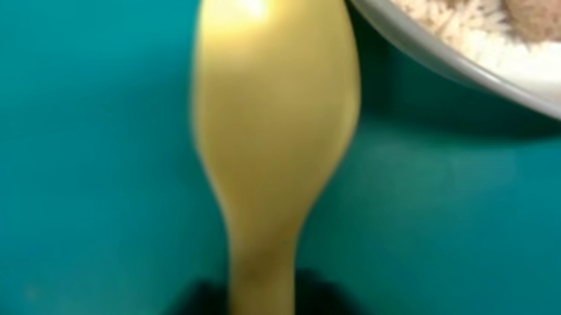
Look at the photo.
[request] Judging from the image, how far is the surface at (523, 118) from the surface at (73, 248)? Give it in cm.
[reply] 10.1 cm
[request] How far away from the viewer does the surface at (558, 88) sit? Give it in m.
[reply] 0.097 m
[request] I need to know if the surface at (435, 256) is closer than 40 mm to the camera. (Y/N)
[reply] N
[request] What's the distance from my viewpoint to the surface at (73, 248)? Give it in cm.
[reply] 10.5 cm
